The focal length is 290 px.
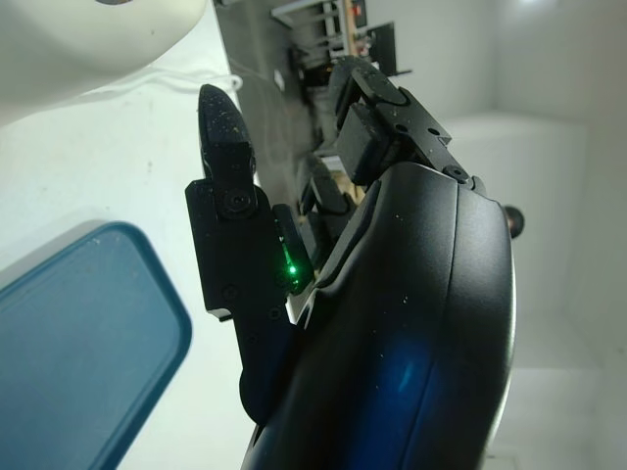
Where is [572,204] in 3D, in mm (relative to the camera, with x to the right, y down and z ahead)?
(2440, -233, 2623)

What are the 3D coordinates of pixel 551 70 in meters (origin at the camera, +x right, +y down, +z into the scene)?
(2.169, -1.398, 2.514)

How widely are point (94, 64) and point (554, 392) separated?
388.2 cm

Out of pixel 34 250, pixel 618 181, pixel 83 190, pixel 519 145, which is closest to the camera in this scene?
pixel 34 250

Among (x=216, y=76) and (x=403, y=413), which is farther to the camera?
(x=216, y=76)

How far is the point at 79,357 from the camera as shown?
8.07 inches

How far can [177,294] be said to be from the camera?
29.1 cm

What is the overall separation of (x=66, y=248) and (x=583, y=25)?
352.5 centimetres

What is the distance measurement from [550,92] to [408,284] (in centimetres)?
351.9

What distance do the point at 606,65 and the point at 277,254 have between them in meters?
3.332

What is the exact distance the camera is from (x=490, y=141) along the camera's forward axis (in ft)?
9.060

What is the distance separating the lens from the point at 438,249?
6.7 cm

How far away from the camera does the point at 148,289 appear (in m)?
0.264

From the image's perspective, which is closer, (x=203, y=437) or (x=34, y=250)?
(x=34, y=250)

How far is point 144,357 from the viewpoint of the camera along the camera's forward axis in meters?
0.254

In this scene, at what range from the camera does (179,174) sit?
0.324 meters

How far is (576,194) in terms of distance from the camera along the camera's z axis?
258.1 centimetres

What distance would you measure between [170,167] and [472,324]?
0.317 m

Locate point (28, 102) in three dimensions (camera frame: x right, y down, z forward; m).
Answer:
(-0.079, -0.037, 0.083)

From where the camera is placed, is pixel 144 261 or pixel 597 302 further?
pixel 597 302

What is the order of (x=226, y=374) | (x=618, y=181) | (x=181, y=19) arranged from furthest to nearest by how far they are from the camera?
(x=618, y=181), (x=226, y=374), (x=181, y=19)

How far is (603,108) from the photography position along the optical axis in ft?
7.198

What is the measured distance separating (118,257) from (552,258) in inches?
144.55
